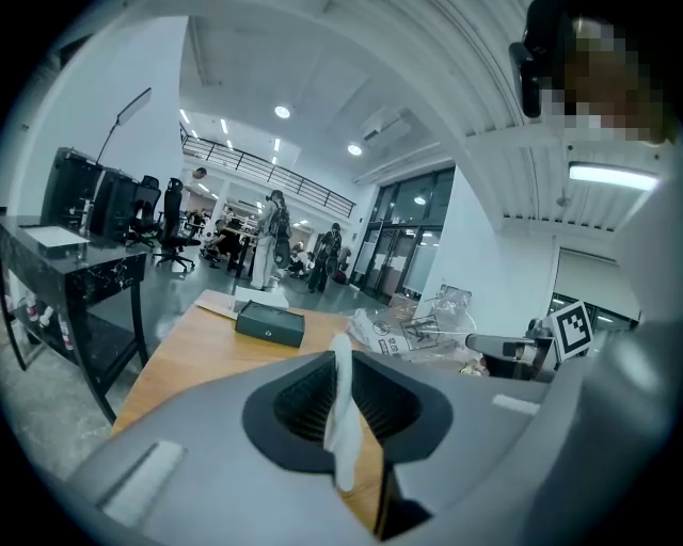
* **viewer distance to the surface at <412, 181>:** 499 cm
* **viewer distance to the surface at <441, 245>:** 327 cm
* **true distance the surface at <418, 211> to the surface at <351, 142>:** 357 cm
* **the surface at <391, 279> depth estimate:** 481 cm
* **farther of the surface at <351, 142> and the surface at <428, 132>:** the surface at <351, 142>
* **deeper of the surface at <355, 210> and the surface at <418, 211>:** the surface at <355, 210>
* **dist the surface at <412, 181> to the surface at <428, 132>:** 179 cm
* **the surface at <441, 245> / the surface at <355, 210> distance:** 474 cm
